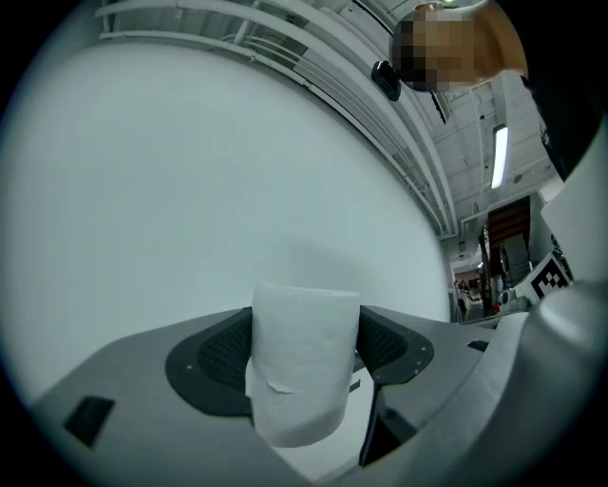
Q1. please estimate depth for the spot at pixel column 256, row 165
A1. About 38.5 cm.

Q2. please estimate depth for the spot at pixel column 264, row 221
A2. About 35.4 cm.

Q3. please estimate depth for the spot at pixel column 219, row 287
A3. About 25.4 cm.

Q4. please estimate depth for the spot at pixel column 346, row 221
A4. About 56.5 cm.

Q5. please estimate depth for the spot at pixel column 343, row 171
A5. About 68.2 cm.

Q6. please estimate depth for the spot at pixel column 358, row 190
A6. About 71.5 cm.

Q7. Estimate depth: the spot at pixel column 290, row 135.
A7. About 52.4 cm.

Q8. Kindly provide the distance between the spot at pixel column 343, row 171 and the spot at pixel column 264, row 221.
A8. About 54.3 cm.

